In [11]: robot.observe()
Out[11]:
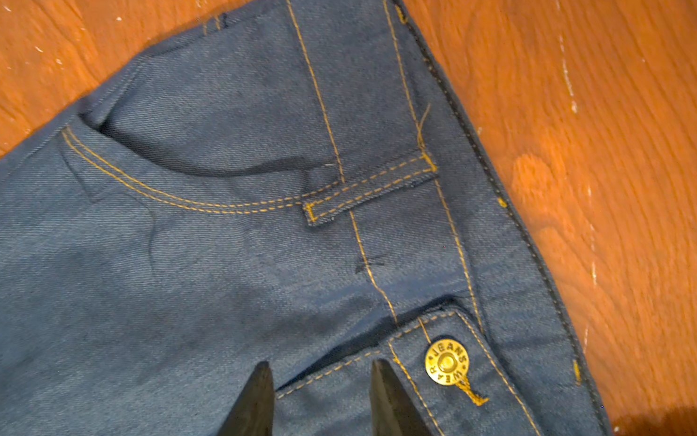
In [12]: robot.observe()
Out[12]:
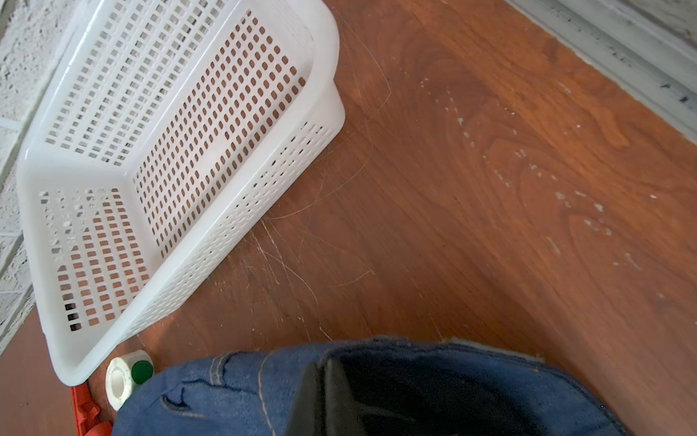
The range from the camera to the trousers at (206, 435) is 25.4 centimeters.
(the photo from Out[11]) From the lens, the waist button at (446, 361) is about 15.6 centimeters away.
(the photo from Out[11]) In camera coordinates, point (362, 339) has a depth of 16.0 centimeters.
